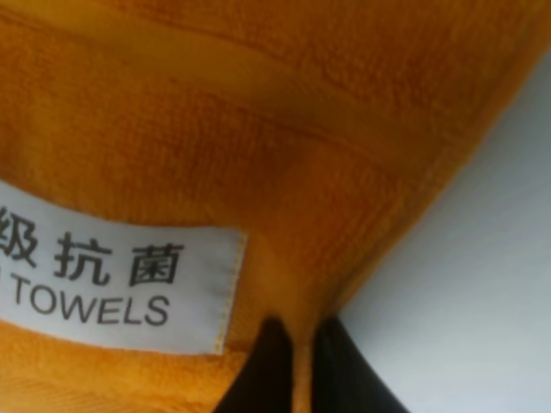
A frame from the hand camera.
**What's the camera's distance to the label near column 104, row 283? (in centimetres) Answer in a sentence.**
From the lens, the label near column 104, row 283 is about 9.9 cm away.

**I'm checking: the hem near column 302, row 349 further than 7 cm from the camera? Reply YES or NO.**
YES

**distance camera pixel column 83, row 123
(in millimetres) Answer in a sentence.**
Along the camera's viewing axis, pixel column 83, row 123 is 90 mm out.

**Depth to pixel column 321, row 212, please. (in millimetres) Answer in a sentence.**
From the viewpoint of this photo, pixel column 321, row 212 is 93 mm away.

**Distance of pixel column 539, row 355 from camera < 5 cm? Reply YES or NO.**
NO

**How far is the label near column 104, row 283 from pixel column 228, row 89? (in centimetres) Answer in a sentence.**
Between the label near column 104, row 283 and pixel column 228, row 89, the distance is 4.3 cm.

